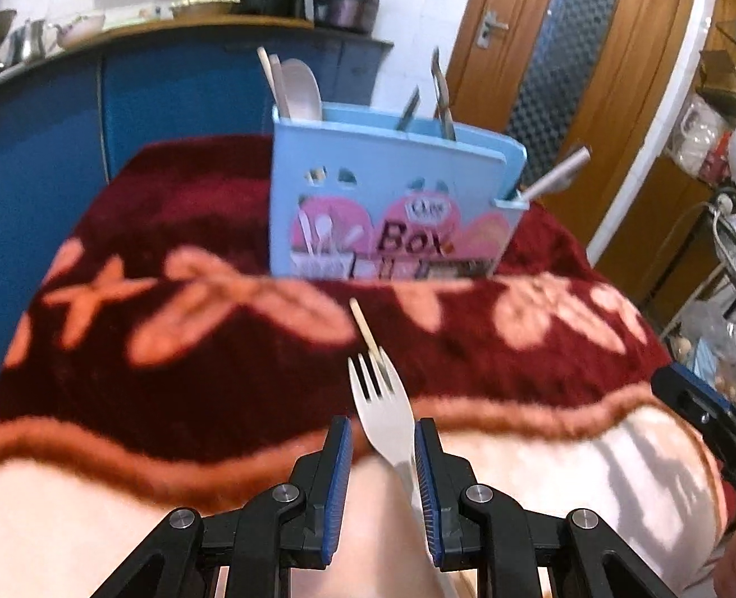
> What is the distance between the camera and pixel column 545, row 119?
Pixel column 545, row 119 has a depth from the camera of 116.8 centimeters.
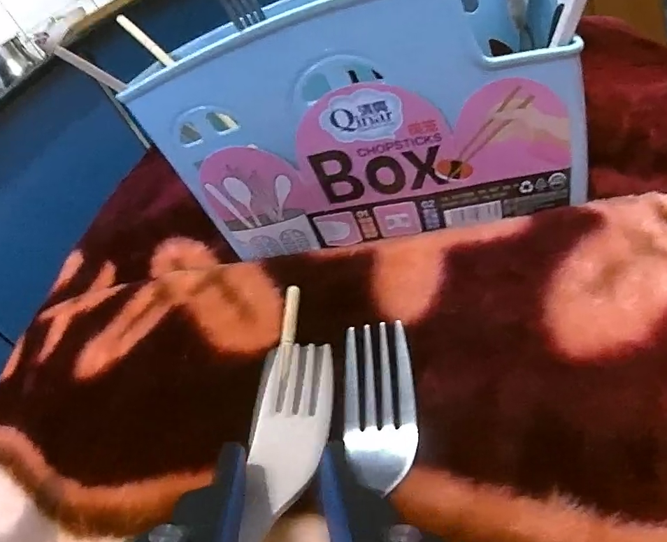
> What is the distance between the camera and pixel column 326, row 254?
Pixel column 326, row 254 has a depth from the camera of 19.9 centimeters.
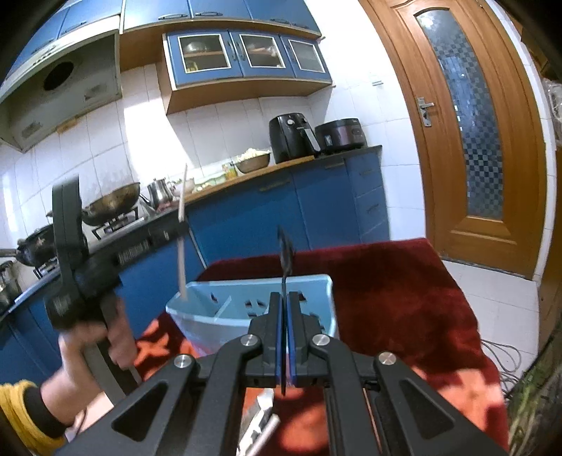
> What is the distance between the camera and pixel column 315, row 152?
Pixel column 315, row 152 has a depth from the camera of 105.4 centimeters.
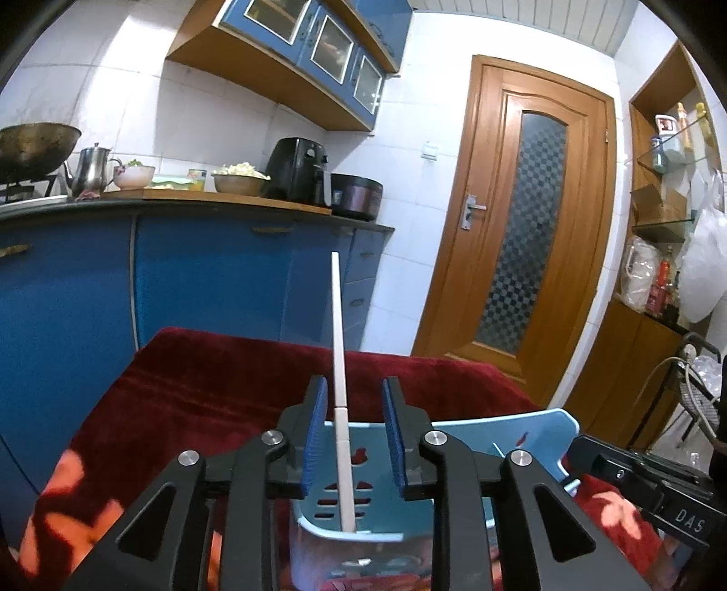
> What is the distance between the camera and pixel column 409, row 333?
Pixel column 409, row 333 has a depth from the camera of 151.6 centimeters.
